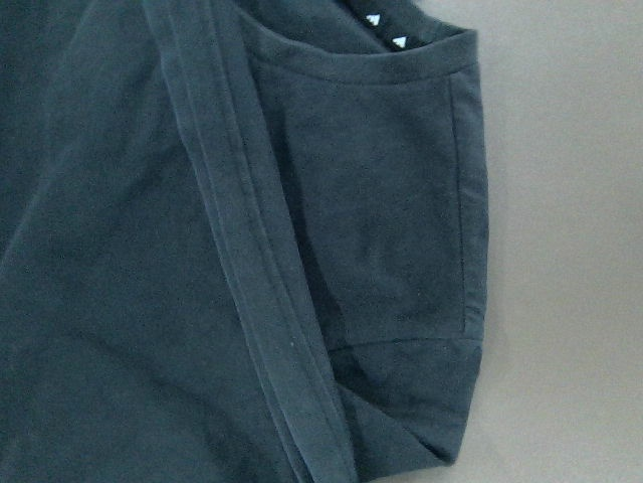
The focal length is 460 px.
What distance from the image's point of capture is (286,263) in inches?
9.14

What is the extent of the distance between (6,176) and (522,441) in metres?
0.309

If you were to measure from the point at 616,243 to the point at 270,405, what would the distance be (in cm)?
18.4

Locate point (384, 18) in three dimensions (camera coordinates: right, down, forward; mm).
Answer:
(32, -113, 238)

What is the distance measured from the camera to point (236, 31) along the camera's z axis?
0.801 feet

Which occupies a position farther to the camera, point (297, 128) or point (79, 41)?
point (79, 41)

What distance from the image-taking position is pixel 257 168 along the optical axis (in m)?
0.237

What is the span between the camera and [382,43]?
0.237 meters

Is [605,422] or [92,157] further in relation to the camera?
[92,157]

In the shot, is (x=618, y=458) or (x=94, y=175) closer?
(x=618, y=458)

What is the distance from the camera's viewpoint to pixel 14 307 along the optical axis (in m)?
0.253

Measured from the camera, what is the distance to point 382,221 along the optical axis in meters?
0.232

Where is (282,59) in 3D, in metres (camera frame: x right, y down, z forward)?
(-0.021, -0.095, 0.244)

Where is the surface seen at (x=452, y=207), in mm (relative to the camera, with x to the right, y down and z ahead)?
(64, -16, 228)

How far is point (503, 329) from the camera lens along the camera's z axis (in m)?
0.225

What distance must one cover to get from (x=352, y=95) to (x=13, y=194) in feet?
0.649

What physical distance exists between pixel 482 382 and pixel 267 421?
0.107m

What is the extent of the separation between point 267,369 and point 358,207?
0.092 metres

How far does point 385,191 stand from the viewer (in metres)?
0.233

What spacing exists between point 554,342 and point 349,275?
103 mm

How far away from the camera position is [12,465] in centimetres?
24.8
